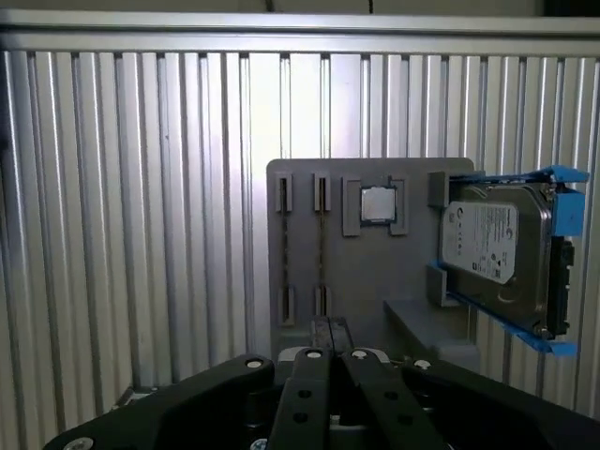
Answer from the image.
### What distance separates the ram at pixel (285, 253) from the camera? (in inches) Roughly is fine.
14 inches

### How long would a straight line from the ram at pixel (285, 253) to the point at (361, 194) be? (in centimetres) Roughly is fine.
9 centimetres

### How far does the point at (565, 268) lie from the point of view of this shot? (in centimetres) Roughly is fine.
23 centimetres

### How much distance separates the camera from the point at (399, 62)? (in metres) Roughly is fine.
0.36 metres

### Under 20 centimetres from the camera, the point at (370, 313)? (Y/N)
N

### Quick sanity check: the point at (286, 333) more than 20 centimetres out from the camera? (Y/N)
Y

